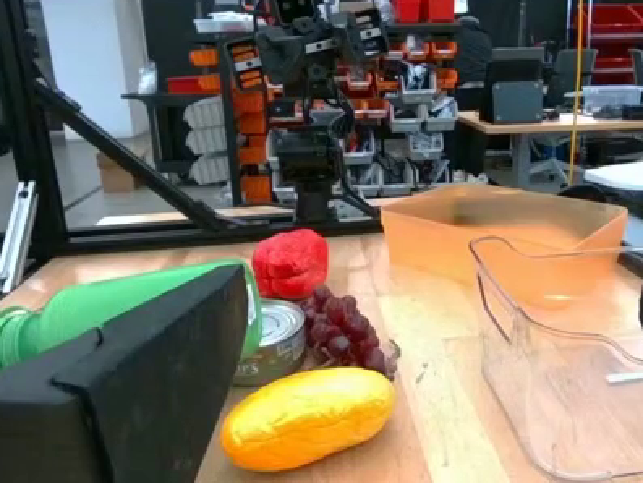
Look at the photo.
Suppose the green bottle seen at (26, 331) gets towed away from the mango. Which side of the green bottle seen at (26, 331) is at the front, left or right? left
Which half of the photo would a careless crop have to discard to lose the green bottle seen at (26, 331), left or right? left
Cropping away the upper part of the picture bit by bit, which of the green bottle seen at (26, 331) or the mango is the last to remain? the mango
